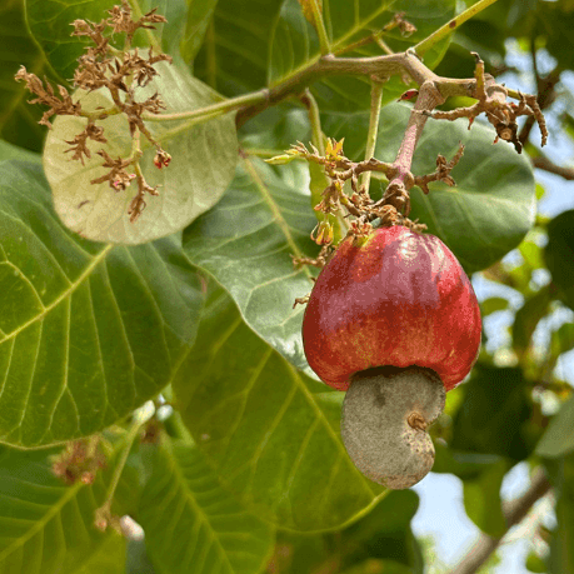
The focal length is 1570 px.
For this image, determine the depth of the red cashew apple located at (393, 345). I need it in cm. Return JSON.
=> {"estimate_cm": 49.0}
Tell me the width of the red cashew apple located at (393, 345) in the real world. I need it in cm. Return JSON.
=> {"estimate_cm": 5.6}
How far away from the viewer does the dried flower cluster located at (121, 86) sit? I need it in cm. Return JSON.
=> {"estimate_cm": 52.5}
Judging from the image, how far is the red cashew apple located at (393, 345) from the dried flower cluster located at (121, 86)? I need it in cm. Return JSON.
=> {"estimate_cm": 12.9}
